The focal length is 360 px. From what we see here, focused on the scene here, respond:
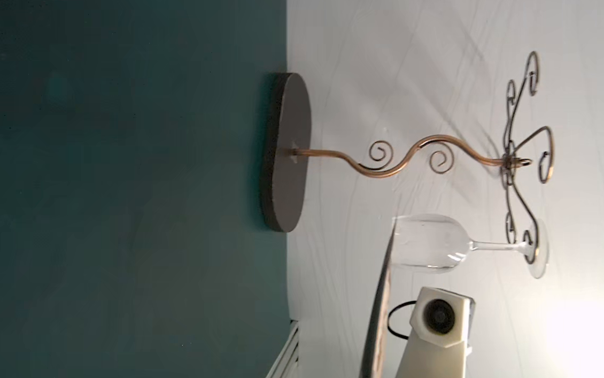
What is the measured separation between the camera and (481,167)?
555mm

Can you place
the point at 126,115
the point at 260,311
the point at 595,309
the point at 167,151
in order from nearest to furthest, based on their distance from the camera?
the point at 126,115
the point at 167,151
the point at 260,311
the point at 595,309

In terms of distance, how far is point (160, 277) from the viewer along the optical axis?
0.965 feet

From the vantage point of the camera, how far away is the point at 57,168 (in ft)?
0.70

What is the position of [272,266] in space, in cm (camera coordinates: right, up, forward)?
(-3.9, -10.6, 53.0)

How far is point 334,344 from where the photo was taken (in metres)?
0.66

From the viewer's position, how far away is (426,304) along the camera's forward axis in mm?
231

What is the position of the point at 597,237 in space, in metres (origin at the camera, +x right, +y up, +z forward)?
(0.492, -0.074, 0.516)

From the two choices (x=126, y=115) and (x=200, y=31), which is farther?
(x=200, y=31)

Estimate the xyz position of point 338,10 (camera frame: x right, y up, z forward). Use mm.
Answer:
(63, 260, 586)

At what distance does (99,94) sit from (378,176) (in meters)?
0.34

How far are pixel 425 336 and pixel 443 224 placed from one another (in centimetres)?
22.0

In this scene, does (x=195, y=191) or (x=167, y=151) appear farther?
(x=195, y=191)

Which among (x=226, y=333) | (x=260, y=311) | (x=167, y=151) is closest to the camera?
(x=167, y=151)

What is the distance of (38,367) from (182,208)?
141mm

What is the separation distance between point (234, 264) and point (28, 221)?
0.766 ft

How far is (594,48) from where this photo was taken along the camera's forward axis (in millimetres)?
493

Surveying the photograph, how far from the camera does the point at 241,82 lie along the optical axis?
1.395 ft

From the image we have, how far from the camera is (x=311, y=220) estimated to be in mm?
641

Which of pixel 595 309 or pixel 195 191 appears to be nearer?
pixel 195 191

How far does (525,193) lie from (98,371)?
585 millimetres

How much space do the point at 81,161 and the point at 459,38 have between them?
52.7 centimetres

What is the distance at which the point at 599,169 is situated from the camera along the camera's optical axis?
506mm
